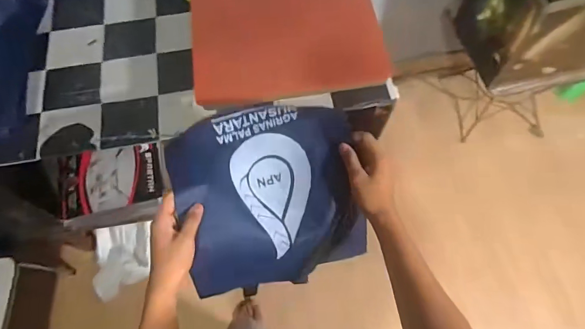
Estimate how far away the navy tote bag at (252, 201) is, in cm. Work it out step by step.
Opposite edges: (164, 162), (351, 133)
True size ≈ 29.5 cm
Size in the image = √((351 - 164)² + (162 - 133)²) = 189 px
Focal length ≈ 370 px
Distance = focal length × true size / size in the image = 370 × 29.5 / 189 = 57.8 cm
